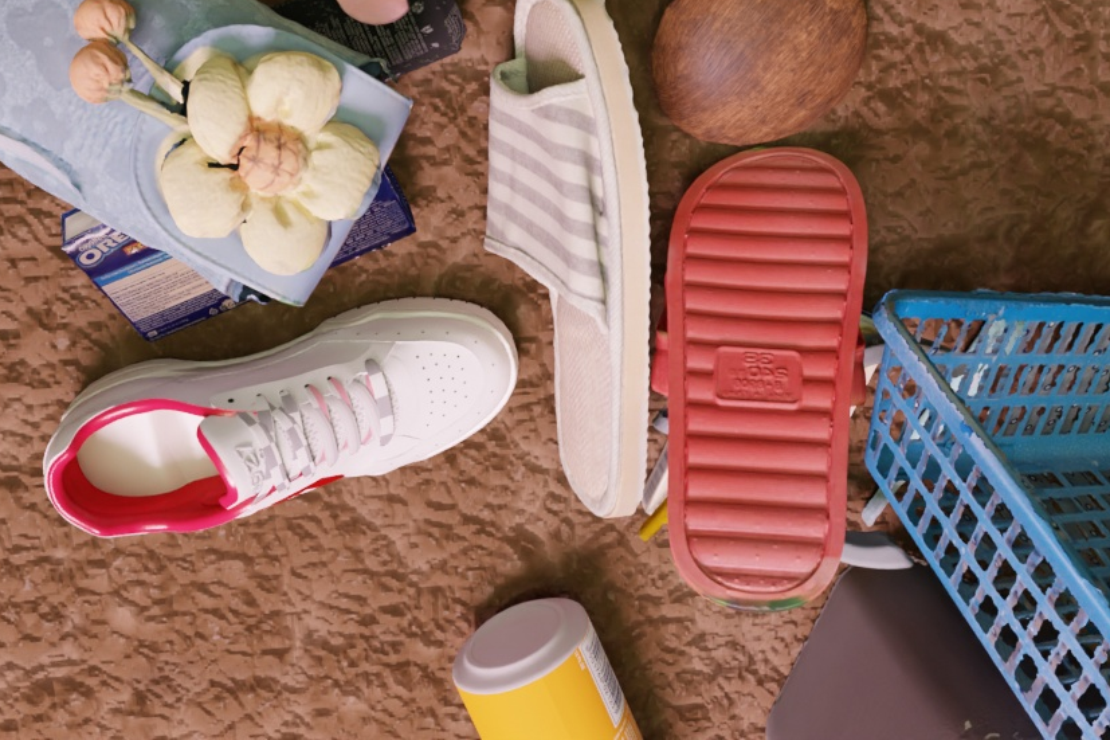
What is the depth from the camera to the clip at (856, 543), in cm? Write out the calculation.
Opposite edges: (638, 535), (891, 537)
True size parallel to the image plane ≈ 13.4 cm
Size in the image = √((891 − 638)² + (537 − 535)²) = 253 px
Focal length ≈ 1230 px
Distance from the camera = focal length × true size ÷ size in the image = 1230 × 13.4 ÷ 253 = 65.1 cm
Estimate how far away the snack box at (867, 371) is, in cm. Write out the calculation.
Opposite edges: (642, 498), (881, 348)
True size parallel to the image plane ≈ 15.4 cm
Size in the image = √((881 − 642)² + (498 − 348)²) = 282 px
Distance from the camera = focal length × true size ÷ size in the image = 1230 × 15.4 ÷ 282 = 67.2 cm
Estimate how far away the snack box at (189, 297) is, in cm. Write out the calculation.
Opposite edges: (71, 261), (413, 216)
True size parallel to the image plane ≈ 16.8 cm
Size in the image = √((413 − 71)² + (261 − 216)²) = 345 px
Distance from the camera = focal length × true size ÷ size in the image = 1230 × 16.8 ÷ 345 = 59.9 cm
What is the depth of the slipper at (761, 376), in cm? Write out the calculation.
Opposite edges: (767, 147), (758, 608)
True size parallel to the image plane ≈ 22.3 cm
Size in the image = √((767 − 758)² + (608 − 147)²) = 461 px
Distance from the camera = focal length × true size ÷ size in the image = 1230 × 22.3 ÷ 461 = 59.5 cm
